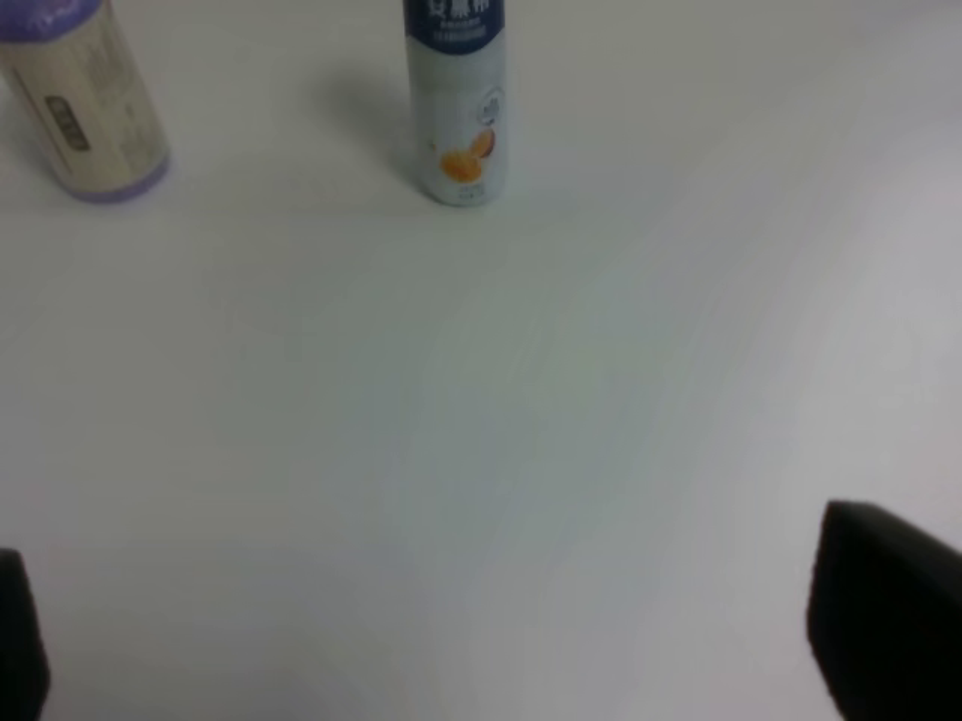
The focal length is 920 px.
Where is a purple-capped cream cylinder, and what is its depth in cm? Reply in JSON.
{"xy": [68, 66], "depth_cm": 42.2}
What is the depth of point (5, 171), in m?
0.517
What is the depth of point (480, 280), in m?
0.466
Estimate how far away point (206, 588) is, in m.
0.380
